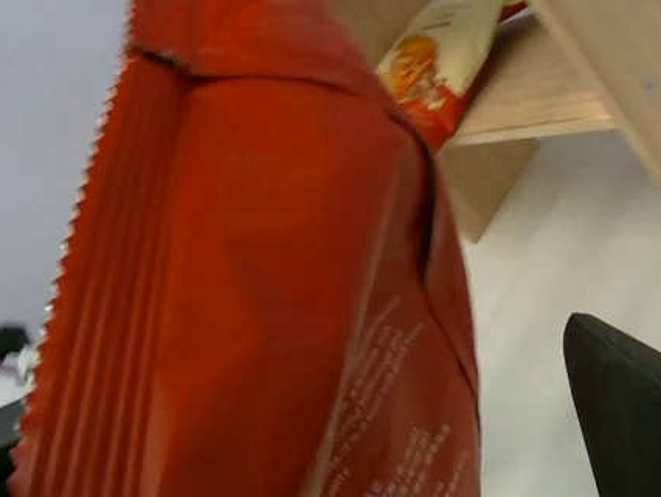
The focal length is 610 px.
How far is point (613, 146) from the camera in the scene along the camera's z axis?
0.77 meters

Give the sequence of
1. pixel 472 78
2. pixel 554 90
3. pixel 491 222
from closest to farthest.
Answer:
1. pixel 554 90
2. pixel 472 78
3. pixel 491 222

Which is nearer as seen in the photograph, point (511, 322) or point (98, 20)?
point (511, 322)

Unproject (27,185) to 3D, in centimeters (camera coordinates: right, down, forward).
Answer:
(-37.4, -7.8, 79.2)

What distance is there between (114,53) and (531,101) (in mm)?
542

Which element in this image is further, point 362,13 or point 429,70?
point 362,13

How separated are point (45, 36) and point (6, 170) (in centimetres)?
17.1

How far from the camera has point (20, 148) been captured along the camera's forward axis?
0.78m

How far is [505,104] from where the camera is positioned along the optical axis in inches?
23.47

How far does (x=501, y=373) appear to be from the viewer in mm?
677

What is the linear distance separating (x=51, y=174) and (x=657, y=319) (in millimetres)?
727

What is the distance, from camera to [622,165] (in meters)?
0.74

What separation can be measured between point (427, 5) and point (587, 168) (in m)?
0.30

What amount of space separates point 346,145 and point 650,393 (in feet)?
0.20

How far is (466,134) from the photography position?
622mm

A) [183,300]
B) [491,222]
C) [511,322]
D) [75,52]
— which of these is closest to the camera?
[183,300]

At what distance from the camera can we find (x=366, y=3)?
762 millimetres

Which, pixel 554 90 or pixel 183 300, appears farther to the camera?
pixel 554 90

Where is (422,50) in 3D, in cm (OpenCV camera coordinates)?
(10.6, -22.6, 68.5)

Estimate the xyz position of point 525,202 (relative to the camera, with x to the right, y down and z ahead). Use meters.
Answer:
(0.279, -0.066, 0.847)

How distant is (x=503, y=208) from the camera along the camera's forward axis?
2.875ft

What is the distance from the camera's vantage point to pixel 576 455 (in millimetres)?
539

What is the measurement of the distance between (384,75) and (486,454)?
451mm
